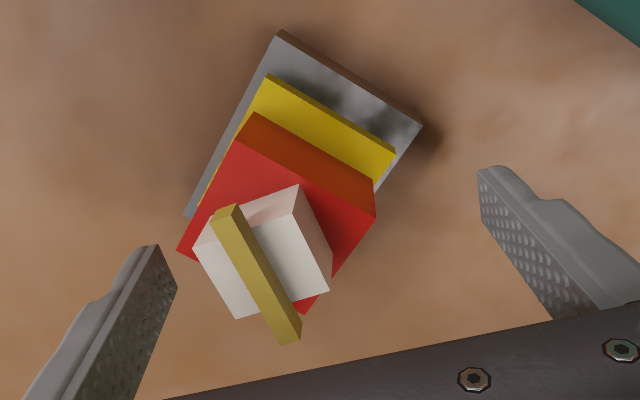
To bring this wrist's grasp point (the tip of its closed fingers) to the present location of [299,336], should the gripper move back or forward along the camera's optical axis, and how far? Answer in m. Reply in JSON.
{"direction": "back", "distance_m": 0.033}

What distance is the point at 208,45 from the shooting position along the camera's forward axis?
0.583 ft

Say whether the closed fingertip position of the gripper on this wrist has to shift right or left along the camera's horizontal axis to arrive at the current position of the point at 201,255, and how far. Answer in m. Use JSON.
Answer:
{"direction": "left", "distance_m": 0.032}

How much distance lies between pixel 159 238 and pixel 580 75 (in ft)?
0.612

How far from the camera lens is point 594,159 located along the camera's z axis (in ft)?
0.615

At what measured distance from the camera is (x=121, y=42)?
179 mm

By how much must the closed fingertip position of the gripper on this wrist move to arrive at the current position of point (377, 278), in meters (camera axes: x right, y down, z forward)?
(0.027, 0.025, 0.055)

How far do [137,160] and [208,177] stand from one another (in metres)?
0.040

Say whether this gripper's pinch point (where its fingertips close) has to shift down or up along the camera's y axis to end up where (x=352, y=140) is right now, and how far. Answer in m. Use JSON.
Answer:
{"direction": "up", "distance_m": 0.032}

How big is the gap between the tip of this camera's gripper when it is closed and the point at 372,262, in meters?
0.059

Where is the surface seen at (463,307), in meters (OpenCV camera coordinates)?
(0.068, 0.051, 0.223)

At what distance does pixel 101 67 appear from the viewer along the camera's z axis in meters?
0.184

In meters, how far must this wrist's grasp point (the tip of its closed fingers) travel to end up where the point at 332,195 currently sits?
0.028

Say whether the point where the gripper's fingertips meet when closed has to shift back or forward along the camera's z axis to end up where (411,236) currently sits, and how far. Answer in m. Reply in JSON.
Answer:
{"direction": "forward", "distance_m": 0.044}

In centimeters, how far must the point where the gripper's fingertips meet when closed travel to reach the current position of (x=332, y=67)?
5.8

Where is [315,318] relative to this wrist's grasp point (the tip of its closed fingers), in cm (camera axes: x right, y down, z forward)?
(-0.2, 4.7, 6.7)

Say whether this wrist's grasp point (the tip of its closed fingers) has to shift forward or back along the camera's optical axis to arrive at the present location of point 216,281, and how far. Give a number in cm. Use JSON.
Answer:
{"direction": "back", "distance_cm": 3.2}

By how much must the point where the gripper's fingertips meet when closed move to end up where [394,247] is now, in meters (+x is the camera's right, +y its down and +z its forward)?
(0.033, 0.010, 0.047)

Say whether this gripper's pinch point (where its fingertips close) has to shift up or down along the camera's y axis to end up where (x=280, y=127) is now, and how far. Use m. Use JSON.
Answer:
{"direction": "up", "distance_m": 0.036}
